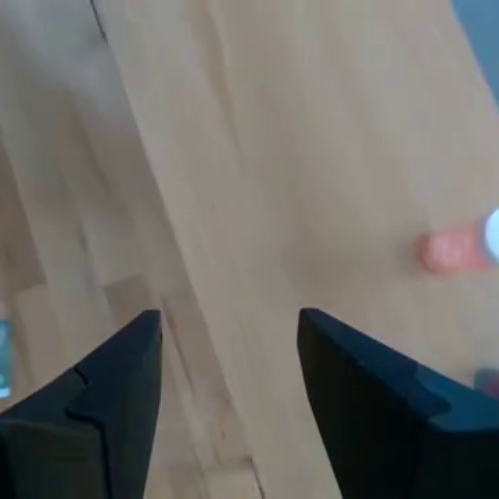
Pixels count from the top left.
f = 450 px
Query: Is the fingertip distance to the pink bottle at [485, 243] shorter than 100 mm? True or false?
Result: False
